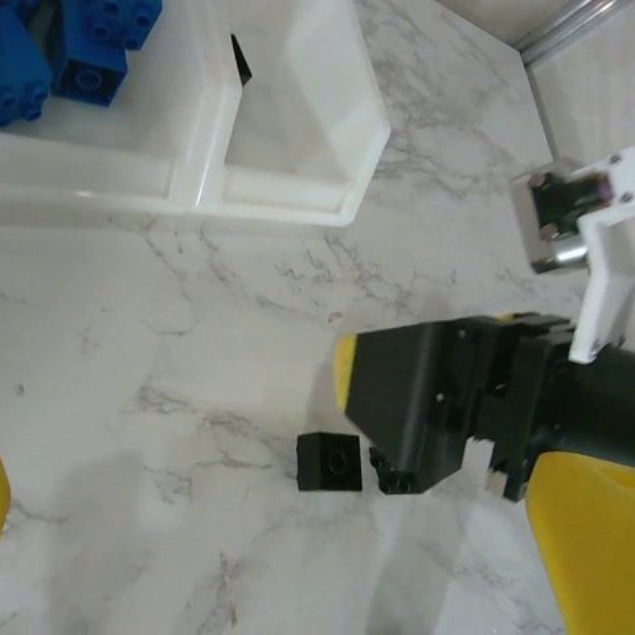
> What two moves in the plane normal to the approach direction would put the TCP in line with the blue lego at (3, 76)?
121 mm left, 53 mm up
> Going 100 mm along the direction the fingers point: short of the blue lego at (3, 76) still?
yes
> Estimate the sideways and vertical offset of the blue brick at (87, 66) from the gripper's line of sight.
94 mm left, 54 mm up
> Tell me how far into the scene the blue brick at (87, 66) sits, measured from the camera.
264 mm
